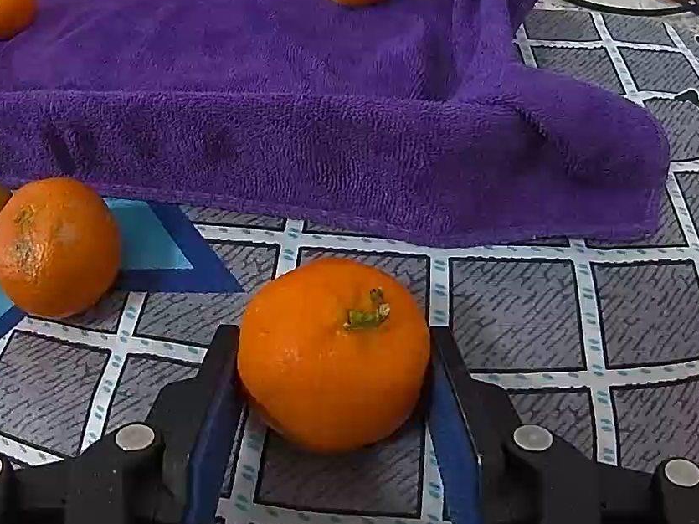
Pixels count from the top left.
The width of the tangerine at column 334, row 340 is 3.9 cm.
The distance from the smooth oval orange fruit at column 55, row 233 to the smaller oval orange fruit at column 4, row 11 is 19.3 cm.
